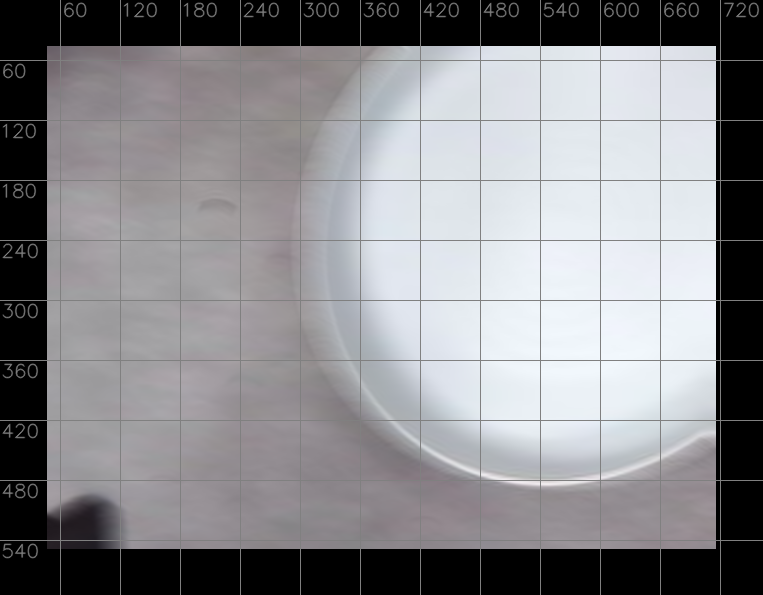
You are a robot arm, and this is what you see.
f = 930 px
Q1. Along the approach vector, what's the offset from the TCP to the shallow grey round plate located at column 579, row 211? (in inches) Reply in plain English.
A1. In the gripper's forward direction, the gap from the tips to the shallow grey round plate located at column 579, row 211 measures 8.1 inches.

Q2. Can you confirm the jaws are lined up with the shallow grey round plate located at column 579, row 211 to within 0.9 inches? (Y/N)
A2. N

